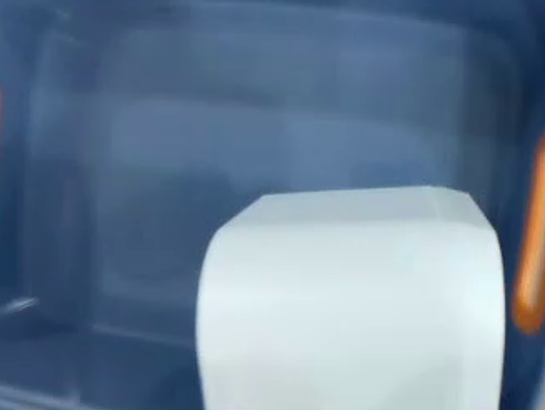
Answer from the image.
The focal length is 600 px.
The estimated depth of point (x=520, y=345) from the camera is 22.2 cm.
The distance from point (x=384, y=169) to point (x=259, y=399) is 21.6 cm.
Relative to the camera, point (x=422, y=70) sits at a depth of 29.0 cm.
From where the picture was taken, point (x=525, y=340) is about 21.9 cm away.
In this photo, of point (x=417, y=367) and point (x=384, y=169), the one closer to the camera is point (x=417, y=367).
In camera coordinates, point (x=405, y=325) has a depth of 8.7 cm.
